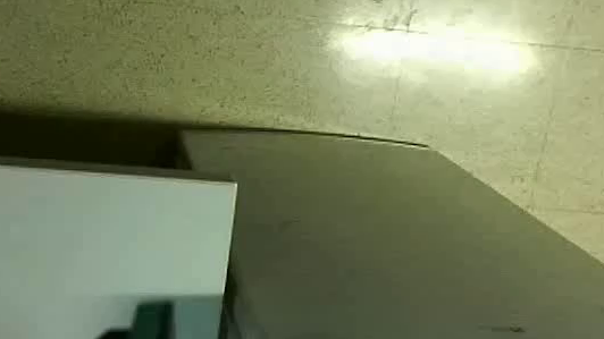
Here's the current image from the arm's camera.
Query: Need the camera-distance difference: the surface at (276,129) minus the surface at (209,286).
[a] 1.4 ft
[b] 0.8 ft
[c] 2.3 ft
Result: [c]
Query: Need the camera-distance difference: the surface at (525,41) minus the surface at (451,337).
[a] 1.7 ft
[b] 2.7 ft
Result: [b]
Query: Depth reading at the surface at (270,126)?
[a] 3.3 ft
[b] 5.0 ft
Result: [b]
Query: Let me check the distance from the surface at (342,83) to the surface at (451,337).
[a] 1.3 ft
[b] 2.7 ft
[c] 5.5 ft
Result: [b]
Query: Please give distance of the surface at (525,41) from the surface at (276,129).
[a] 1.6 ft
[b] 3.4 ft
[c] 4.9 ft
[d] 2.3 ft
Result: [a]
